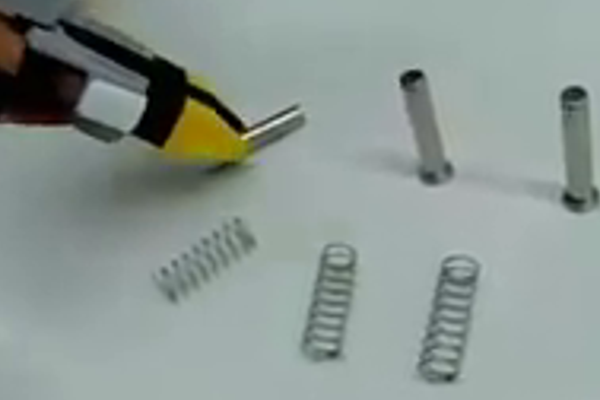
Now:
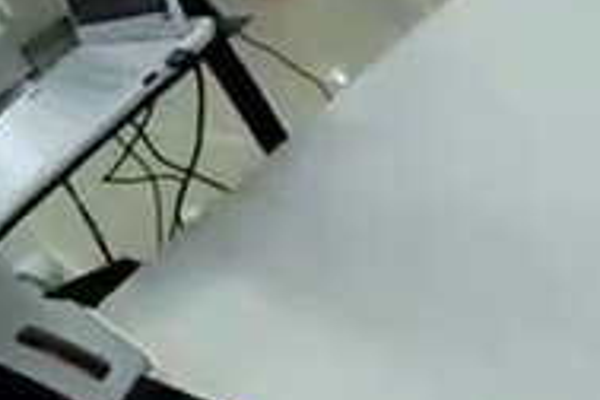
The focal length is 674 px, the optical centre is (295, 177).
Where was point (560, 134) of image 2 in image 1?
out of view
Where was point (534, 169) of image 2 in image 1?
[274, 5]
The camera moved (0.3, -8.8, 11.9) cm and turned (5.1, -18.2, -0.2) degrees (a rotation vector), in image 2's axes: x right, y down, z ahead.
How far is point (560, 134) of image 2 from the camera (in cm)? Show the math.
Match in image 1: out of view, so can't triangulate
Depth by eye ≈ 42.2 cm
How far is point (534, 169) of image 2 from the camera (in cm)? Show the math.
Match in image 1: (274, 5)
Lens distortion: too large to triangulate
Depth by eye ≈ 40.6 cm
